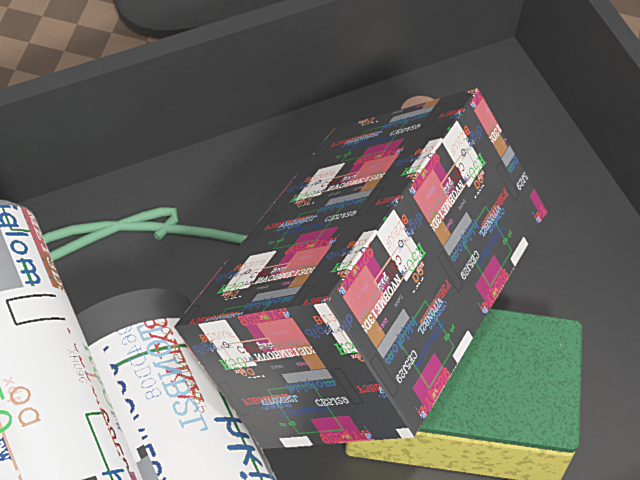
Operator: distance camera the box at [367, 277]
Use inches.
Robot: Around 18.4 inches
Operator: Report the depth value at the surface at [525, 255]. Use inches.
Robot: Around 25.4 inches
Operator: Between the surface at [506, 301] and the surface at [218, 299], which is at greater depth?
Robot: The surface at [506, 301]
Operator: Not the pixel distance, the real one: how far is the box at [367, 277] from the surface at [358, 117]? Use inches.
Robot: Around 9.0 inches
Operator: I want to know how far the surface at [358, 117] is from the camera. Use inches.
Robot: Around 26.9 inches
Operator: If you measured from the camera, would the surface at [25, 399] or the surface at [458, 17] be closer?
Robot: The surface at [25, 399]
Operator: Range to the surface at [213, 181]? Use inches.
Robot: Around 25.9 inches
